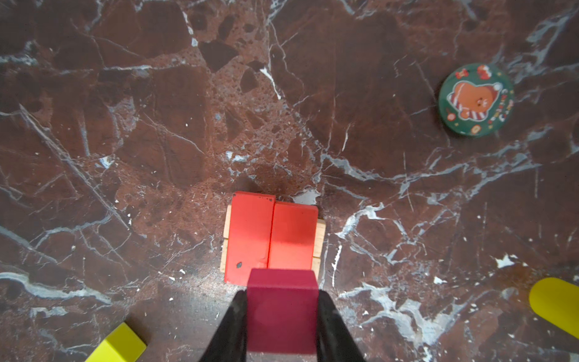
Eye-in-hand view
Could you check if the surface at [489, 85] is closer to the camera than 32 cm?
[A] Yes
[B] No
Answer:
A
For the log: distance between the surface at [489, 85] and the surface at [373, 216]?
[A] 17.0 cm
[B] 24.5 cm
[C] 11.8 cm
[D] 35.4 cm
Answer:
C
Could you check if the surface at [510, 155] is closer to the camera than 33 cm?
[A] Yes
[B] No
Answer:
A
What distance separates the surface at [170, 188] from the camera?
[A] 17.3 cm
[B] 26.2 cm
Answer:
A
